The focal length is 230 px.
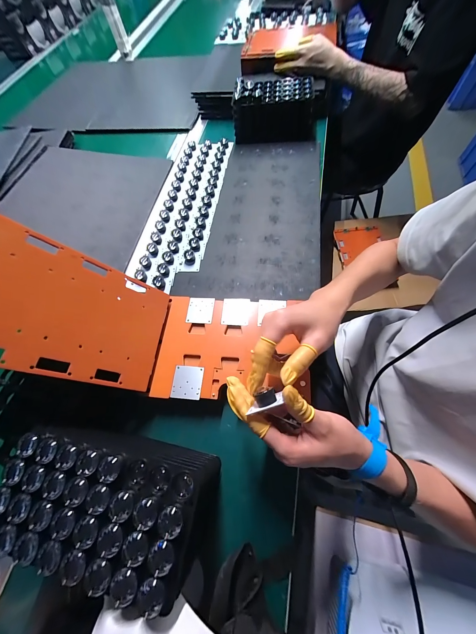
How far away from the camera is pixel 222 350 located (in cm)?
36.8

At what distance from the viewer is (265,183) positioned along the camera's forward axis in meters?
0.55

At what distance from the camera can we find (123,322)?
0.34 m

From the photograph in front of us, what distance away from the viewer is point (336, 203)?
45.56 inches

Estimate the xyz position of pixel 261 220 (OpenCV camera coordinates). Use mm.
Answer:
(51, -209, 505)

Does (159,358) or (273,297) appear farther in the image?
(273,297)

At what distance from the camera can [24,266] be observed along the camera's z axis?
0.889ft

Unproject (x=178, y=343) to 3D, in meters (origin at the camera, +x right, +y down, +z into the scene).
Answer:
(-0.097, 0.043, 0.380)

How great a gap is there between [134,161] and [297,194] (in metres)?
0.42

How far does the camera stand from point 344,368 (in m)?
0.49

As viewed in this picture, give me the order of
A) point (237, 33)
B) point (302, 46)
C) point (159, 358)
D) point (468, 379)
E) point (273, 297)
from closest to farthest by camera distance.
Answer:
1. point (468, 379)
2. point (159, 358)
3. point (273, 297)
4. point (302, 46)
5. point (237, 33)

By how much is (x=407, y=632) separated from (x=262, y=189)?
762mm

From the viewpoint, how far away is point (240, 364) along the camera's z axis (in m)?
0.35

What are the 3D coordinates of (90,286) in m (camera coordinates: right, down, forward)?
(-0.198, -0.041, 0.314)

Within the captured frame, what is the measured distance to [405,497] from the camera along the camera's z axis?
25.3 cm

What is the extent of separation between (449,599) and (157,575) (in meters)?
0.44

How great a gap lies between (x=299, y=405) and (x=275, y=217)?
41.0 cm

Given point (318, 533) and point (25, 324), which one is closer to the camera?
point (25, 324)

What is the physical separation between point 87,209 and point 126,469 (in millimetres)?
580

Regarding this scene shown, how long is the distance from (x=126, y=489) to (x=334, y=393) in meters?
0.39

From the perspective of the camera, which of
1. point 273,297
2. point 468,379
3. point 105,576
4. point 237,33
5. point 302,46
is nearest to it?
point 105,576

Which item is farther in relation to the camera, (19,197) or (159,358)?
(19,197)

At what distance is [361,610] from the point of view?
0.32 metres
